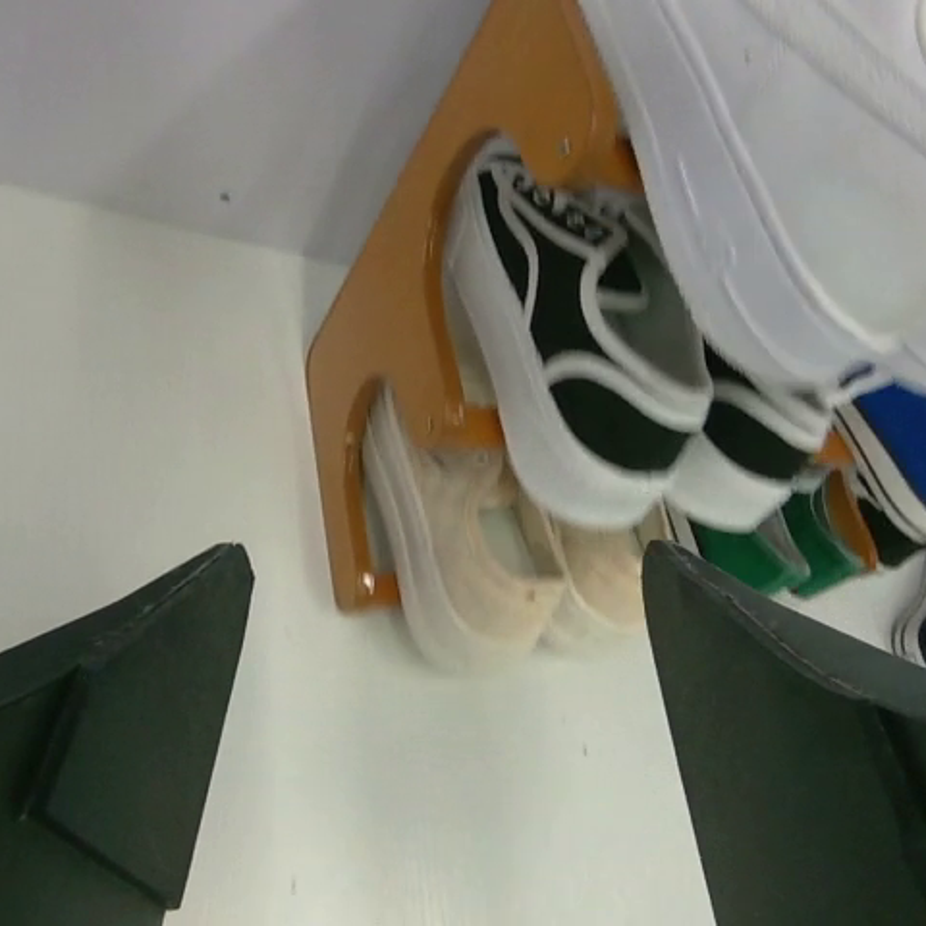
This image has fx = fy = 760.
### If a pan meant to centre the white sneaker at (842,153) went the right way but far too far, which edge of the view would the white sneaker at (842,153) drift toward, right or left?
left

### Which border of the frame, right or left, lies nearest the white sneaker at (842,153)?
right

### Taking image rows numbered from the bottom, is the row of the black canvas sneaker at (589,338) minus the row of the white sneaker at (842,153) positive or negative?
negative

